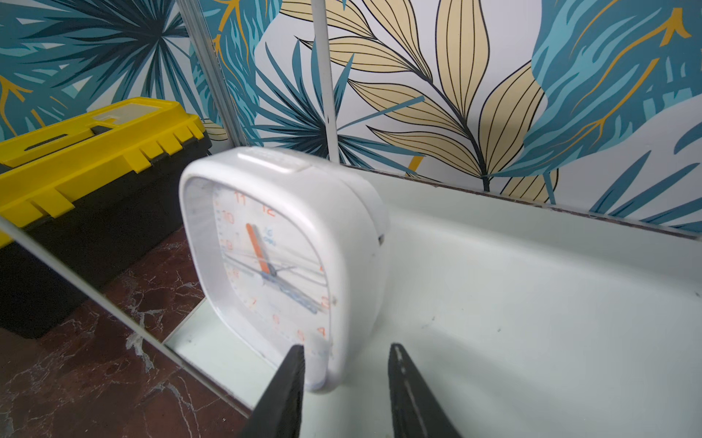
Operator: Q: in the gripper's own frame, how should the end effector translate to align with the clock? Use a full sentence.
Robot: To center the clock on the tool axis, the gripper moves 3.0 cm to the left and 0.8 cm up.
